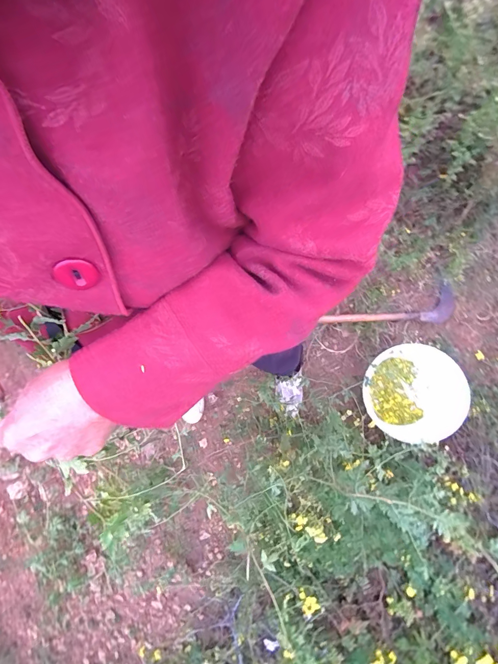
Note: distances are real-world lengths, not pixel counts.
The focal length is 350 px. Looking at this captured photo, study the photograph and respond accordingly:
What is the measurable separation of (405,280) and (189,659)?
1.410 m

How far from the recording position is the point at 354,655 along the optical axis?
0.831 metres

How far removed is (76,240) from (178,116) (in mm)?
85

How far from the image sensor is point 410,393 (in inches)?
49.25

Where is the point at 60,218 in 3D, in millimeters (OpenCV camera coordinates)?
(-98, -59, 182)

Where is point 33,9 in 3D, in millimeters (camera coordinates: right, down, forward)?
(-80, -120, 130)

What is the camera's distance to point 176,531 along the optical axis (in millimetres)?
1293

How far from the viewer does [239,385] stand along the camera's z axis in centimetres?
128.7

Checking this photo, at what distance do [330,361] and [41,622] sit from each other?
147.0 centimetres

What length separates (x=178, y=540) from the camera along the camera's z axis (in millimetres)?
1283

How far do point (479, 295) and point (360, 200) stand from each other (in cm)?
129.7

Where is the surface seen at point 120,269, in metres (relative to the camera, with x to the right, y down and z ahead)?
(-0.081, -0.039, 0.221)

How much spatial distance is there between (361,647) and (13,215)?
111.2 cm

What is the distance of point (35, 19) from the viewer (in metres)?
0.131

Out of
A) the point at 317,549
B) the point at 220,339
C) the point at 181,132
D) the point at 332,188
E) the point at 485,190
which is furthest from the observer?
the point at 485,190

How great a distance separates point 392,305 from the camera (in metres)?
1.251

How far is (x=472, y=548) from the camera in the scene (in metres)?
0.766

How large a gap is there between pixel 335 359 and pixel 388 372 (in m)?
0.195

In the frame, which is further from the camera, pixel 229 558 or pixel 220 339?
pixel 229 558

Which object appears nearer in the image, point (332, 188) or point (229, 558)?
point (332, 188)

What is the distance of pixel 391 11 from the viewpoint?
0.481 ft

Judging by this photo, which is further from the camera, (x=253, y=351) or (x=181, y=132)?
(x=253, y=351)

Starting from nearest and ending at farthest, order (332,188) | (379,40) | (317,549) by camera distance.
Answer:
1. (379,40)
2. (332,188)
3. (317,549)
